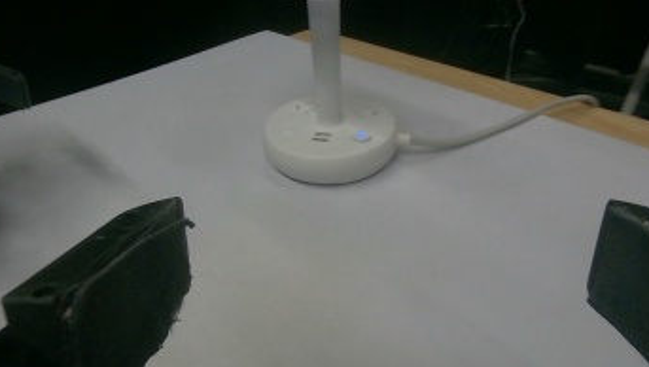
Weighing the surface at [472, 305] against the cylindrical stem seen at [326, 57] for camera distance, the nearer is the surface at [472, 305].
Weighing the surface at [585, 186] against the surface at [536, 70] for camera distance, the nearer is the surface at [585, 186].
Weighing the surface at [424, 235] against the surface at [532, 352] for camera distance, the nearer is the surface at [532, 352].
